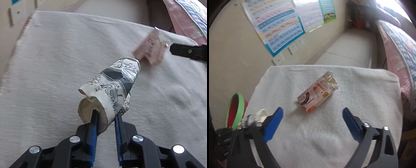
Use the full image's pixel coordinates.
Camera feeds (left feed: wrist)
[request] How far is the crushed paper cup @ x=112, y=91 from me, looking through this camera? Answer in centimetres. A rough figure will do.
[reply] It's about 12cm away.
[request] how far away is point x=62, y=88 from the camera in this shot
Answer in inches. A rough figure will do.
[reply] I'd say 7in.
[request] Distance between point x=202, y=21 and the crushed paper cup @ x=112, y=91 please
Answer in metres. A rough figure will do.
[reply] Somewhere around 0.72m.
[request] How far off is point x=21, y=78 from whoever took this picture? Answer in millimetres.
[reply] Around 175mm.
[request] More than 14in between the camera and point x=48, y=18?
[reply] No
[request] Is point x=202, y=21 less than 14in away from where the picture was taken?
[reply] No
